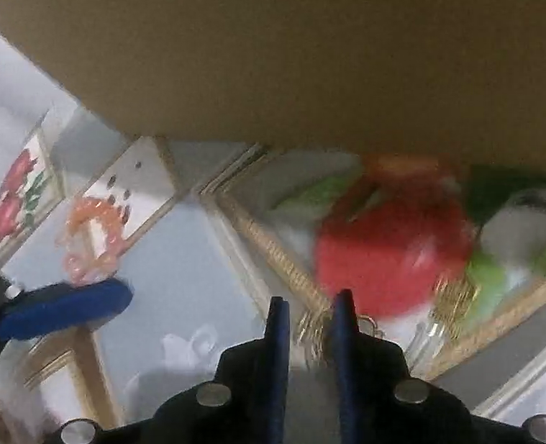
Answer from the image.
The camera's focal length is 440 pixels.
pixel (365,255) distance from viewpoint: 14 centimeters
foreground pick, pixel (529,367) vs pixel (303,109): pixel (529,367)
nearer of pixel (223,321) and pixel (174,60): pixel (174,60)
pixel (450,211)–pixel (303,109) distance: 6 centimeters
